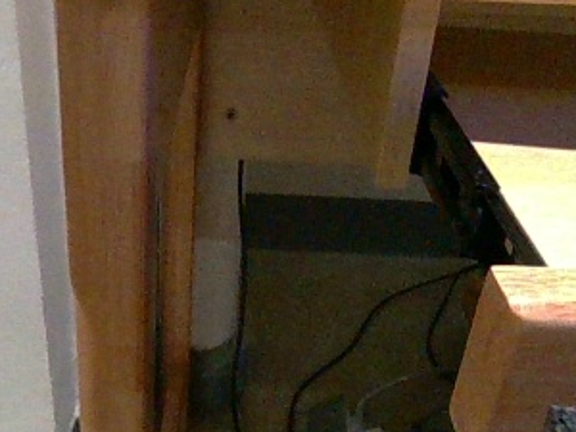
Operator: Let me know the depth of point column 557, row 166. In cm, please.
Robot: 29.8 cm.
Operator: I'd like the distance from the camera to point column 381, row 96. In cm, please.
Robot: 32.4 cm.
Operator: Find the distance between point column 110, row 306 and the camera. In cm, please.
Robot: 35.8 cm.
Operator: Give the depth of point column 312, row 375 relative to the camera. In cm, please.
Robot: 122.6 cm.
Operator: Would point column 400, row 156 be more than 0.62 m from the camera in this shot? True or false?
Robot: False.
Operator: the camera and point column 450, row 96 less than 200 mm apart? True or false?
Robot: False.
